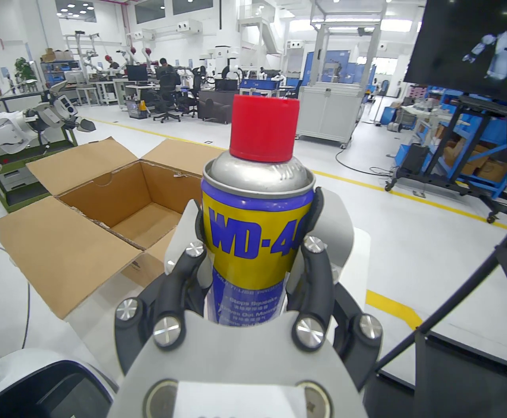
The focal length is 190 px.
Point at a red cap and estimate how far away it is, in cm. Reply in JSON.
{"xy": [263, 131], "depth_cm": 8.1}
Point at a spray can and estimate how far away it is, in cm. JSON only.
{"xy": [258, 190], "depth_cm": 8.3}
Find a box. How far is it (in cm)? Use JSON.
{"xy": [113, 209], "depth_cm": 52.1}
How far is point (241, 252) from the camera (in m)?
0.093
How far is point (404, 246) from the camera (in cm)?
136.9
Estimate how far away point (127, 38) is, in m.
5.694
